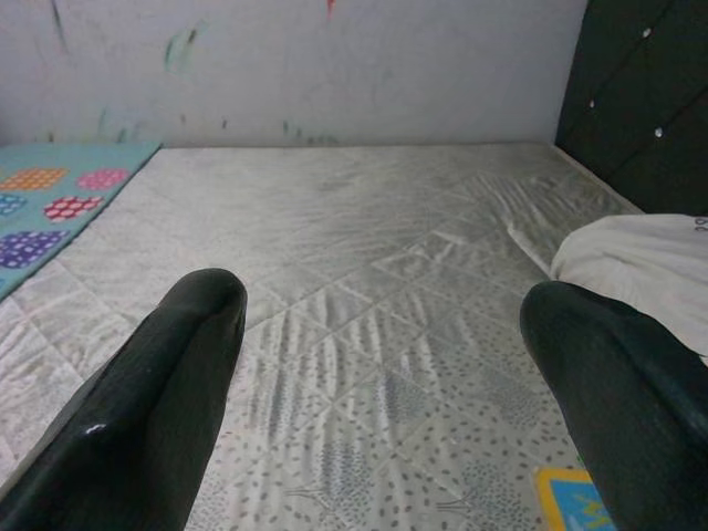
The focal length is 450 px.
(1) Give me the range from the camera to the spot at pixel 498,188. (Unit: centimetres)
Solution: 113.0 cm, roughly.
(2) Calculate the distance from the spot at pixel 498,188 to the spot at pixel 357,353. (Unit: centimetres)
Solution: roughly 68.0 cm
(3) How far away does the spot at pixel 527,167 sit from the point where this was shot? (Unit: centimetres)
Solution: Somewhere near 124.5 cm.
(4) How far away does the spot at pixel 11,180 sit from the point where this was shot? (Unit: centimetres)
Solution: Somewhere near 115.1 cm.
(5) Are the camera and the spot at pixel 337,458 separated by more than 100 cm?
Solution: no
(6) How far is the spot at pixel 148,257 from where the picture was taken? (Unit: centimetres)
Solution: Roughly 86.9 cm.
